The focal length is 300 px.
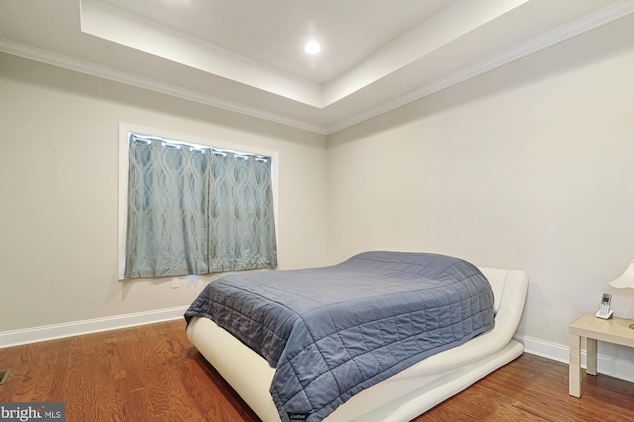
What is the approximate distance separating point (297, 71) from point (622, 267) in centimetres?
342

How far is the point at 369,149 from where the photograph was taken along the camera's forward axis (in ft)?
13.1

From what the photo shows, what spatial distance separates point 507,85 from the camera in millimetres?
2653

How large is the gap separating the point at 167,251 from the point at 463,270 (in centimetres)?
294

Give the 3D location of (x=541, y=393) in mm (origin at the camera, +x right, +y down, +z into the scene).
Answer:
(1369, 1114, 1809)

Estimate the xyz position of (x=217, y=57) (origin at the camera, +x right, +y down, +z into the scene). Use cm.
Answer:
(-103, -158, 305)

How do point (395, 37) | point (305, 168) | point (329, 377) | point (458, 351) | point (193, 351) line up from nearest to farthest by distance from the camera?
point (329, 377) < point (458, 351) < point (193, 351) < point (395, 37) < point (305, 168)

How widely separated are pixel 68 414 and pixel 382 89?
3.65m

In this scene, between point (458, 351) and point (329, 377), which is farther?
point (458, 351)

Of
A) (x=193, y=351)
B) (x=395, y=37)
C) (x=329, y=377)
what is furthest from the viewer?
(x=395, y=37)

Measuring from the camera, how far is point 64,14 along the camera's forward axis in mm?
2188

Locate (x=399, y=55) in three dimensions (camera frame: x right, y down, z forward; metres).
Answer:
(0.81, -1.52, 2.91)

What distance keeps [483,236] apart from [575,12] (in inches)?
71.4

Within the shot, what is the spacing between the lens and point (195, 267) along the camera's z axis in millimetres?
3391

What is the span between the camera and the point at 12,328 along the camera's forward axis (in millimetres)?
2495

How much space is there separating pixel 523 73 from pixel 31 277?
4.62 meters

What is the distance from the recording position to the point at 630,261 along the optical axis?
6.33ft

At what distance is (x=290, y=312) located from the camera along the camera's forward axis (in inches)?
57.6

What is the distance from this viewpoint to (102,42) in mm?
2506

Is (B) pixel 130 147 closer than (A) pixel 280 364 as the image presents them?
No

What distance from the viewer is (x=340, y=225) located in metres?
4.39

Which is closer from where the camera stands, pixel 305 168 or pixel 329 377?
pixel 329 377

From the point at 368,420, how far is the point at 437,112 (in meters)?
2.92
